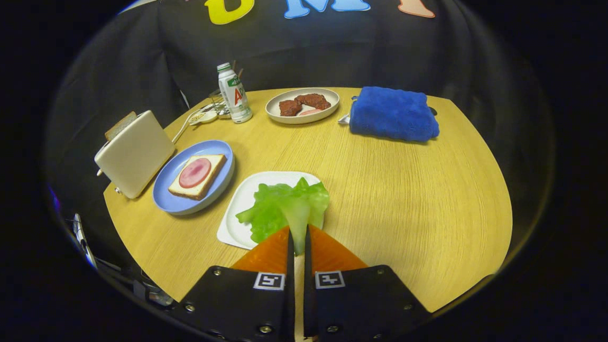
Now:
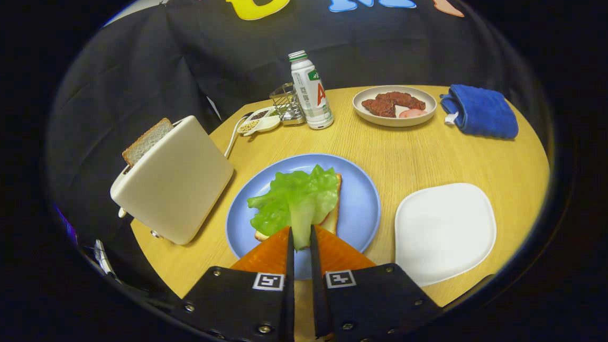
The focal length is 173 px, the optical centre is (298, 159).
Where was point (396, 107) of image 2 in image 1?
[304, 107]
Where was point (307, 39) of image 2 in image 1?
[260, 43]
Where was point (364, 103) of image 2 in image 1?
[280, 103]
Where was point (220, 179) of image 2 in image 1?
[162, 155]
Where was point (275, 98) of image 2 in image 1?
[215, 97]
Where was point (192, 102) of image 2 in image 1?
[165, 93]
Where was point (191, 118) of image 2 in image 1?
[149, 112]
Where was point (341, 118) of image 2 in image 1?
[257, 114]
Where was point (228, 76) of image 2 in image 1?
[195, 72]
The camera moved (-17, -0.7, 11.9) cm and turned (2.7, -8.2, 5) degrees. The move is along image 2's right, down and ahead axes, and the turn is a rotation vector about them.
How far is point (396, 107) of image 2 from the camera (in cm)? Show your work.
Match in image 1: (304, 107)
Lens distortion: too large to triangulate
Depth ≈ 37.2 cm
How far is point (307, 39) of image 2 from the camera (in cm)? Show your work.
Match in image 1: (260, 43)
Lens distortion: too large to triangulate
Depth ≈ 52.3 cm
